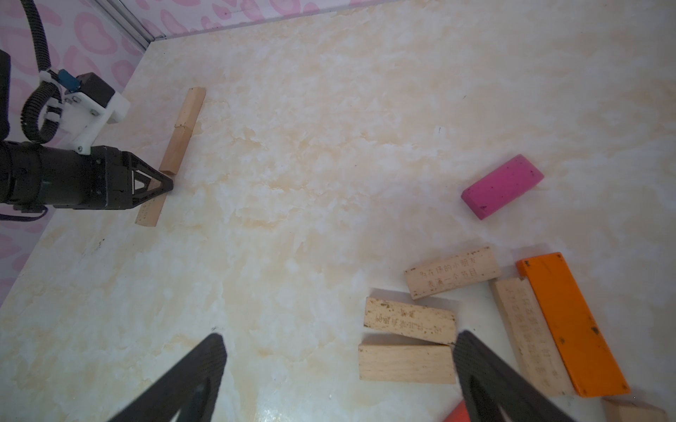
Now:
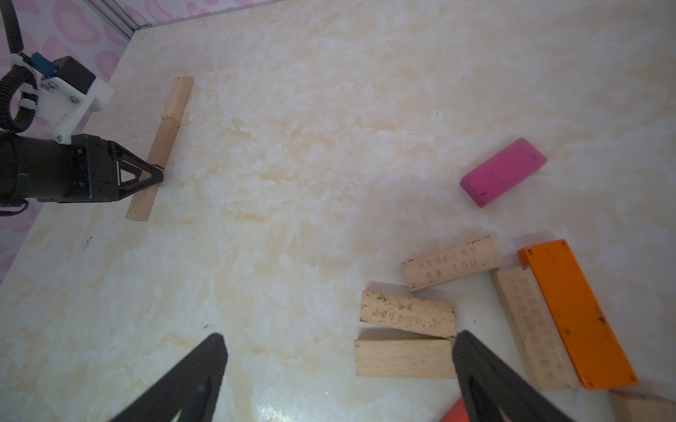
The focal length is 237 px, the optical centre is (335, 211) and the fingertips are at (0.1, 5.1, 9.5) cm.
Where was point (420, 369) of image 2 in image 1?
[421, 373]
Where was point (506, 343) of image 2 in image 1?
[504, 349]
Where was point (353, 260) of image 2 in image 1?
[357, 267]
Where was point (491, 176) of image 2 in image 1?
[491, 190]
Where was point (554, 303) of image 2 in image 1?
[549, 313]
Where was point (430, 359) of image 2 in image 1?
[431, 365]
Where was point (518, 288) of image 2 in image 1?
[515, 298]
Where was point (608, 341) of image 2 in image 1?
[601, 351]
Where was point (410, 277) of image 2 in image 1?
[412, 285]
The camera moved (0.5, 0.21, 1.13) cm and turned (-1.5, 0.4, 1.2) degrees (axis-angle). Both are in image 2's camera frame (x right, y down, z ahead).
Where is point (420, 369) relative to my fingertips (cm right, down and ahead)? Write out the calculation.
Same point in image 1: (421, 373)
Lens distortion: small
Without the rotation = (421, 373) rotated by (1.5, -0.4, -1.2) degrees = (421, 362)
Shift in y = 362 − 369 = -7 px, too small to triangulate
Depth ≈ 18.1 cm
Right of the camera ≈ 6.5 cm
Down from the camera ≈ 11.2 cm
From the fingertips = (right, down, depth) − fingertips = (6.5, 11.2, 18.1) − (0.1, 5.1, 9.5) = (6.4, 6.1, 8.6) cm
Between the fingers? no
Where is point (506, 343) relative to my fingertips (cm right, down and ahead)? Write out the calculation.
Same point in image 1: (504, 349)
Lens distortion: small
Without the rotation = (504, 349) rotated by (1.5, -0.4, -1.2) degrees = (502, 337)
Shift in y = 337 − 343 = -6 px, too small to triangulate
Depth ≈ 18.2 cm
Right of the camera ≈ 13.2 cm
Down from the camera ≈ 9.4 cm
From the fingertips = (right, down, depth) − fingertips = (13.2, 9.4, 18.2) − (0.1, 5.1, 9.5) = (13.1, 4.3, 8.7) cm
Between the fingers? no
